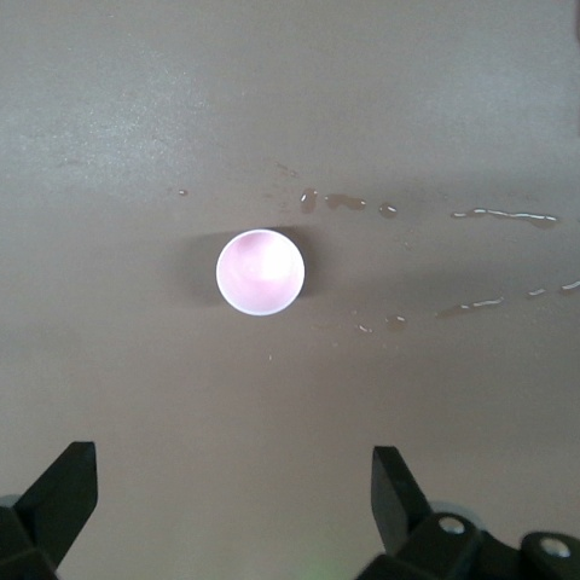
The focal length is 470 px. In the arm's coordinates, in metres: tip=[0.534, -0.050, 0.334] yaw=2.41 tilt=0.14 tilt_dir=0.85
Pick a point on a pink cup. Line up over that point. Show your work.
Pink cup: pixel (259, 271)
Spot straight below the gripper: (254, 282)
Error right in the image ≈ 0.006 m
Error up in the image ≈ 0.010 m
Image right, in the arm's axes = (cos(yaw), sin(yaw)) = (cos(2.41), sin(2.41)) = (-0.744, 0.668)
Image up, in the arm's axes = (-sin(yaw), cos(yaw)) = (-0.668, -0.744)
Move = error right × image right + error up × image up = 0.006 × (-0.744, 0.668) + 0.010 × (-0.668, -0.744) = (-0.011, -0.003) m
Goal = tip + move = (0.534, -0.050) + (-0.011, -0.003) = (0.523, -0.053) m
Distance to move = √((-0.011)² + (-0.003)²) = 0.011 m
Already lined up (within 0.02 m)? 0.011 < 0.02, so yes
